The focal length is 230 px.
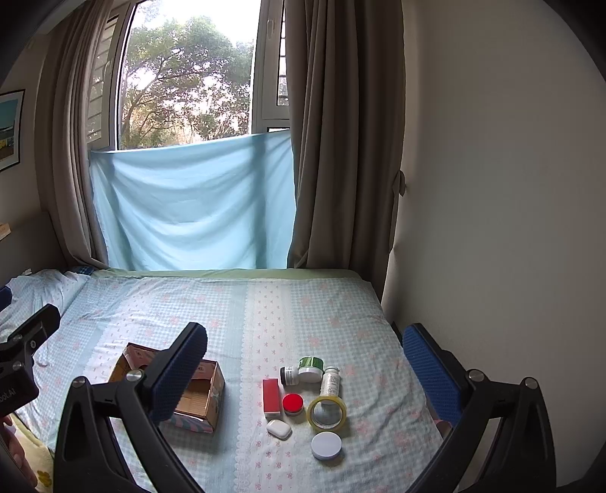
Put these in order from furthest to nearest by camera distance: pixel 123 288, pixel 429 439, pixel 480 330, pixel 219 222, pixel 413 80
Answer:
pixel 219 222
pixel 123 288
pixel 413 80
pixel 480 330
pixel 429 439

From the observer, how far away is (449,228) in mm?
670

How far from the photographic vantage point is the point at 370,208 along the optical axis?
1.033 m

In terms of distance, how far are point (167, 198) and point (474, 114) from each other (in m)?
1.421

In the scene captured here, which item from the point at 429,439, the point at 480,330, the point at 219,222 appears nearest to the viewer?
the point at 429,439

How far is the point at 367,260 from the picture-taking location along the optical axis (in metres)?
1.155

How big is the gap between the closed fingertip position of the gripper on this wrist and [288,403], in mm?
506

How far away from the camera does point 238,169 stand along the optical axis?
1.084 metres

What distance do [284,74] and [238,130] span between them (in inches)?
15.08

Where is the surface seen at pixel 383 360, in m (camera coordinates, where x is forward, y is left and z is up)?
(0.660, -0.256, -0.319)

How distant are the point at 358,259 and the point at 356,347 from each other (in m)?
0.546

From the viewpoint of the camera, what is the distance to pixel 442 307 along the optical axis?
70.3 cm

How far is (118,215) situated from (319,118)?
127.7 cm

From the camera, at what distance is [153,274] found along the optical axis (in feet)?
3.322

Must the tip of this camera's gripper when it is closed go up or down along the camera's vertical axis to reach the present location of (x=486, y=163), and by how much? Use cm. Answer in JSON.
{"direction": "up", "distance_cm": 30.9}

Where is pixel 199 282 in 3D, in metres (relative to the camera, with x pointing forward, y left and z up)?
(0.987, 0.475, -0.104)

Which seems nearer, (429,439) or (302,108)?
(429,439)

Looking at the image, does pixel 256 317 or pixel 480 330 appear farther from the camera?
pixel 256 317

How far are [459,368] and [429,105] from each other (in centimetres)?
96.7

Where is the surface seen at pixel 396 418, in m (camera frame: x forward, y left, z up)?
(0.475, -0.251, -0.425)

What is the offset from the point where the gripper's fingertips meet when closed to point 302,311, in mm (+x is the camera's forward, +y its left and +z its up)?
(736, 4, -161)

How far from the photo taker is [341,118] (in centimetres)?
80.7

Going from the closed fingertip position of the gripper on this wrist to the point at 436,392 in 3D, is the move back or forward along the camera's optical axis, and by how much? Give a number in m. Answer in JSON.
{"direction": "back", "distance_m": 0.057}

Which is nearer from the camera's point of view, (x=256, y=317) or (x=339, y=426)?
(x=339, y=426)

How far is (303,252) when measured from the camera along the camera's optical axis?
1.127m

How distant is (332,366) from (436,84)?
1066 mm

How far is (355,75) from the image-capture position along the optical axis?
70.7 cm
